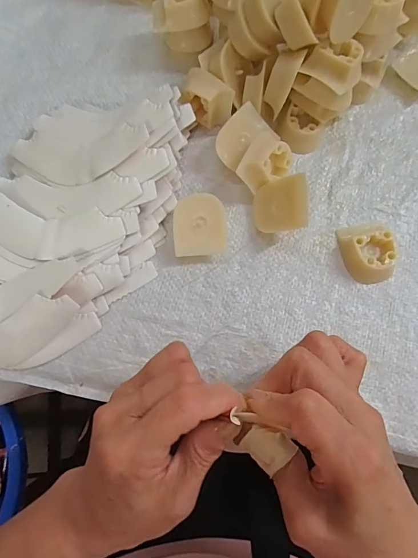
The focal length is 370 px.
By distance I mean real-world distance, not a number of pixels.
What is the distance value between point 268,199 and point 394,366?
0.153 meters

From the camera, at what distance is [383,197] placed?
0.977 ft

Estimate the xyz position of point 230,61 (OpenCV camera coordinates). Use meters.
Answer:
(0.016, -0.163, 0.276)

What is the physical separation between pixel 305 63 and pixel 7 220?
0.802ft

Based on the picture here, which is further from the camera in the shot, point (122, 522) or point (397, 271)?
point (397, 271)

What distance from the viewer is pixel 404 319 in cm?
27.8

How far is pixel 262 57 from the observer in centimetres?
28.3

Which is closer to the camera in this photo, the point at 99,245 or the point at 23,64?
the point at 99,245

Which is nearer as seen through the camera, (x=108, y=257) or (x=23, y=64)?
(x=108, y=257)

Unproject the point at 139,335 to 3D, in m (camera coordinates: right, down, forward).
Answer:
(-0.051, 0.041, 0.272)

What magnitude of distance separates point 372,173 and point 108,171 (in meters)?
0.210

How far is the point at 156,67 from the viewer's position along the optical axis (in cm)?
32.3

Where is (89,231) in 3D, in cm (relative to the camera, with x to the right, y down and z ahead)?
(-8.7, -3.5, 26.8)

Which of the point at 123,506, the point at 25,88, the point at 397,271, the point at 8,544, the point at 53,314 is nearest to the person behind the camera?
the point at 123,506

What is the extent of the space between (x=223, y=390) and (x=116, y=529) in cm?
8.5

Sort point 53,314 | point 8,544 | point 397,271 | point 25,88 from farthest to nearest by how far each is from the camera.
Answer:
point 25,88
point 397,271
point 53,314
point 8,544

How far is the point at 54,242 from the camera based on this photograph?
0.871 ft

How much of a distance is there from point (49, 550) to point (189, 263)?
0.193 meters

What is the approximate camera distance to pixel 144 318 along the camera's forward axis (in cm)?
27.4

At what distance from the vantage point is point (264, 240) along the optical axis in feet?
0.953

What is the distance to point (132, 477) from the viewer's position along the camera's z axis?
164 mm

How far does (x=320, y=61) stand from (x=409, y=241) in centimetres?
15.0

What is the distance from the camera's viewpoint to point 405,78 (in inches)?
12.39
